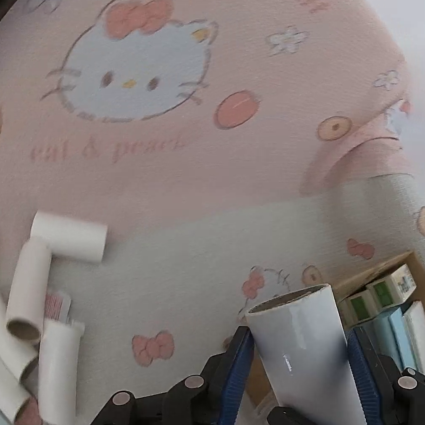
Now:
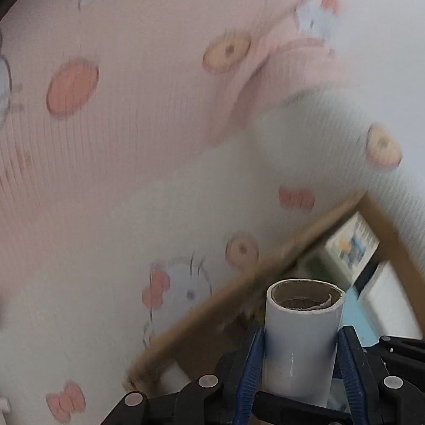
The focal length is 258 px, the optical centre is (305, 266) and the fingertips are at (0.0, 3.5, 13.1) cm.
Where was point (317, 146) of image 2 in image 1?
[383, 214]
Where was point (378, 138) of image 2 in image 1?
out of view
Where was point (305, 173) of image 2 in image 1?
[371, 231]
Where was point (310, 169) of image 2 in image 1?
[376, 229]
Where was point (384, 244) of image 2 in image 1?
[418, 288]
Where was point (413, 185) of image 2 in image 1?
out of view
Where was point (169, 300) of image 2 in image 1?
[261, 295]
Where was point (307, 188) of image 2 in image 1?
[369, 243]
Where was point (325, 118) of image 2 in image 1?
[394, 195]
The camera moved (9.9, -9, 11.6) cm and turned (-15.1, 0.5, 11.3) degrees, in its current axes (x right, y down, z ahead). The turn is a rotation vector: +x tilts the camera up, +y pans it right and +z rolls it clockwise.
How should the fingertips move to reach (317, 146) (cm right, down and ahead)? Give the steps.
Match in image 1: (383, 214)
Lens distortion: too large to triangulate
Depth ≈ 30.4 cm
Right of the camera ≈ 1.5 cm
Down from the camera ≈ -15.4 cm
Offset = (right, down, depth) - fingertips = (1.5, -15.4, 30.4) - (0.0, 3.5, 13.1) = (1.5, -18.9, 17.3) cm
If I closed now, would that point be between the fingertips? no
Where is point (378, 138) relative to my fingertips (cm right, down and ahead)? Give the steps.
Match in image 1: out of view, so can't triangulate
Depth ≈ 28.5 cm
Right of the camera ≈ 9.2 cm
Down from the camera ≈ -16.1 cm
Offset = (right, down, depth) - fingertips = (9.2, -16.1, 28.5) - (0.0, 3.5, 13.1) = (9.2, -19.6, 15.4) cm
If I closed now, would that point be between the fingertips? no
